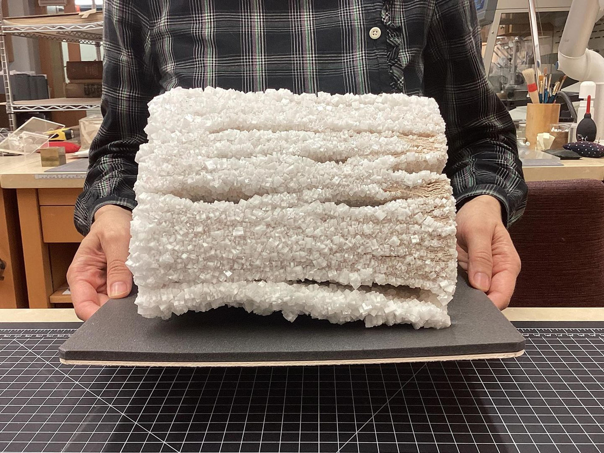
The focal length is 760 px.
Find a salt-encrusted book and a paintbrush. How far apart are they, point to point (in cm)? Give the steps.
Salt-encrusted book: at (294, 206), depth ≈ 61.8 cm
Paintbrush: at (531, 85), depth ≈ 187.6 cm
Gap across the image ≈ 66.7 cm
Depth gap = 187.6 - 61.8 = 125.8 cm
Distance = √(gap across the image² + depth gap²) = √(66.7² + 125.8²) = 142.4 cm
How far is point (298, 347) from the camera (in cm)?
61.3
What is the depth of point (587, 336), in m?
0.80
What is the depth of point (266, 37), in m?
0.85
